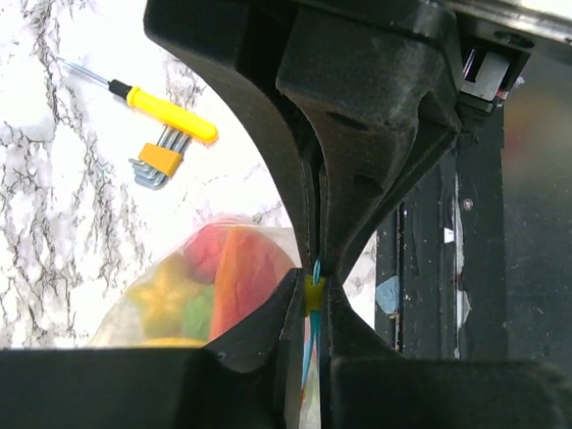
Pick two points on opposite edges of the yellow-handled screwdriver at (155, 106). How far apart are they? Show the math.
True span ≈ 15.5 cm
Endpoints: (58, 58), (216, 137)
Span in the image = √((216 − 58)² + (137 − 58)²) = 177 px
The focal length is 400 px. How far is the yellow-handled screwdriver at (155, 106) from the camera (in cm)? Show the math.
Depth = focal length × true span ÷ span in the image = 400 × 15.5 ÷ 177 = 35.0 cm
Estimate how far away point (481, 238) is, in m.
0.44
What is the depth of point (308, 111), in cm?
7.1
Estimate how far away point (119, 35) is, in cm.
37.0
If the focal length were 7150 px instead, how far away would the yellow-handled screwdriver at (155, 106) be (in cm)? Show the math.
Depth = focal length × true span ÷ span in the image = 7150 × 15.5 ÷ 177 = 626.1 cm
